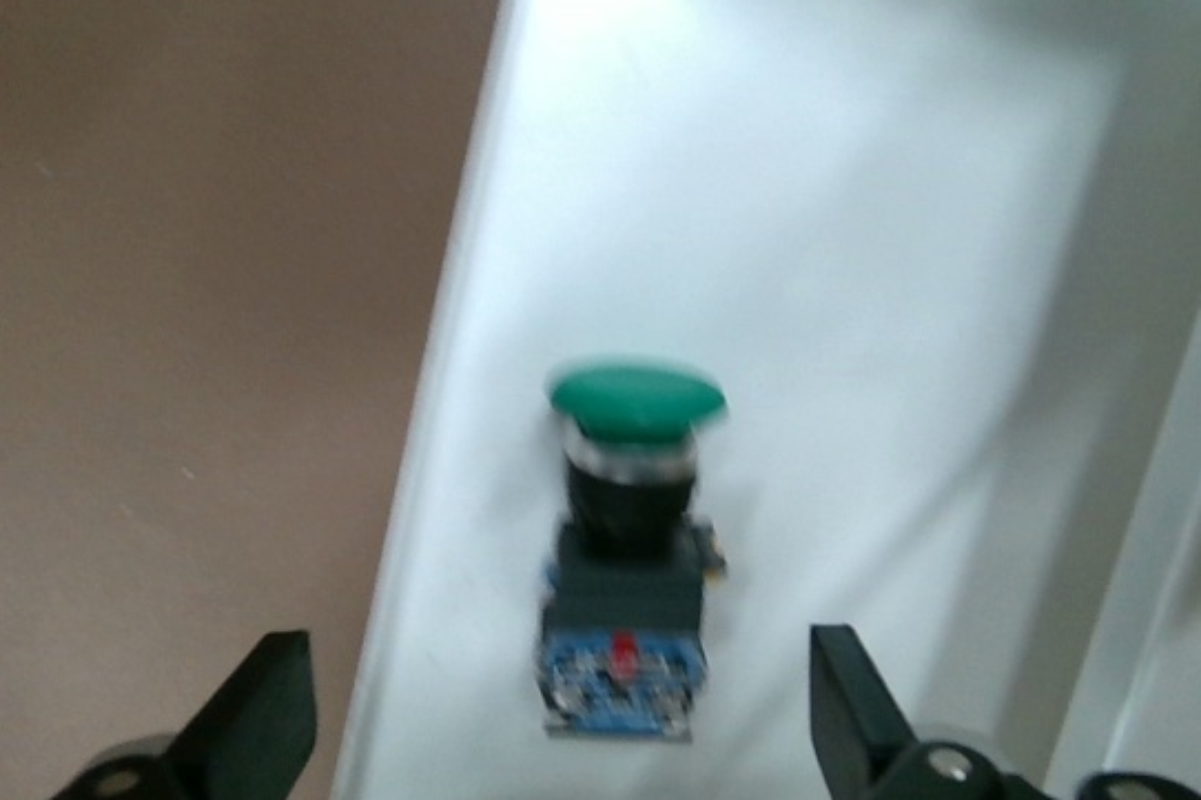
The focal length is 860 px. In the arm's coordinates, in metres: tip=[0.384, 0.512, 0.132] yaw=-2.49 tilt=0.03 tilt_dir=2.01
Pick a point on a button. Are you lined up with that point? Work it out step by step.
Button: at (630, 541)
Where the gripper would land: (579, 484)
Error right in the image ≈ 0.015 m
Error up in the image ≈ -0.018 m
Image right, in the arm's axes = (cos(yaw), sin(yaw)) = (cos(-2.49), sin(-2.49)) = (-0.795, -0.606)
Image up, in the arm's axes = (-sin(yaw), cos(yaw)) = (0.606, -0.795)
Move = error right × image right + error up × image up = 0.015 × (-0.795, -0.606) + (-0.018) × (0.606, -0.795) = (-0.023, 0.005) m
Goal = tip + move = (0.384, 0.512) + (-0.023, 0.005) = (0.361, 0.517) m
Distance to move = √((-0.023)² + 0.005²) = 0.024 m
Lined up (within 0.02 m)? 0.024 ≥ 0.02, so no
